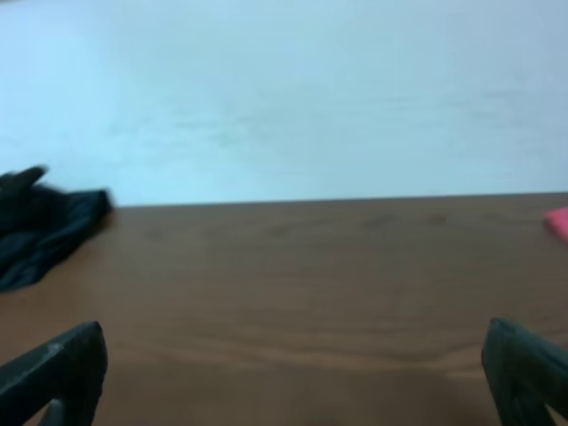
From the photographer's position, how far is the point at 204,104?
590 millimetres

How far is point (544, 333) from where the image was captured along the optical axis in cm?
32.4

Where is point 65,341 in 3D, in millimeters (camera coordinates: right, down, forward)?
(-46, 27, 82)

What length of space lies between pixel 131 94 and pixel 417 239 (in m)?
0.481

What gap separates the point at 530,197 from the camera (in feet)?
1.769

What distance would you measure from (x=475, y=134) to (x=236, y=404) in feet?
1.500

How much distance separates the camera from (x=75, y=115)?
645mm

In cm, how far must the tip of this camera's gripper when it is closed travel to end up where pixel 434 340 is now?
28.2

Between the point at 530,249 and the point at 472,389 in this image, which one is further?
the point at 530,249

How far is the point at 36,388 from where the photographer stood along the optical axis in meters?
0.072

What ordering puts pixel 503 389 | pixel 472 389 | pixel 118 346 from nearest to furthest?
pixel 503 389 < pixel 472 389 < pixel 118 346

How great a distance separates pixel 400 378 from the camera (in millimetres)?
304

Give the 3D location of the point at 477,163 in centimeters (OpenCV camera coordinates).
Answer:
(27.7, -7.0, 54.1)

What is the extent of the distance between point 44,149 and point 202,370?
0.560 meters

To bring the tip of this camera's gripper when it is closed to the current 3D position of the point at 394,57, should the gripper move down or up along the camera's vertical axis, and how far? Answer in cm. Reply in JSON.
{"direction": "up", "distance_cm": 24.2}

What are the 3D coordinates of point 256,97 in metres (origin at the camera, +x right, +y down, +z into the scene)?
(-0.041, -0.171, 0.569)

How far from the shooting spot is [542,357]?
7.3 centimetres

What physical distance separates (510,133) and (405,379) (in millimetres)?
385

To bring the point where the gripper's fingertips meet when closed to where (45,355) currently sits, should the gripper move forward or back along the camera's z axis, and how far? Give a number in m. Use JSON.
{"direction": "back", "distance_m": 0.020}

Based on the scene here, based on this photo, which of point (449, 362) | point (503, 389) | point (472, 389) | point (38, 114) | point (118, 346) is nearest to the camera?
point (503, 389)

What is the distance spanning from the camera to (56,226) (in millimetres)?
555

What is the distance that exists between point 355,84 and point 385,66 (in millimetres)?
45

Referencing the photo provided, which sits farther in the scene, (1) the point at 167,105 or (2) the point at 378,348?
(1) the point at 167,105

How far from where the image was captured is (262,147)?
1.967 feet

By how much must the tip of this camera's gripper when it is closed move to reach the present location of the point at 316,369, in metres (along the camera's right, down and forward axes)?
(0.026, 0.098, 0.228)

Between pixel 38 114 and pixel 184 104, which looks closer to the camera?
pixel 184 104

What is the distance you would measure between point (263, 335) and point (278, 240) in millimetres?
175
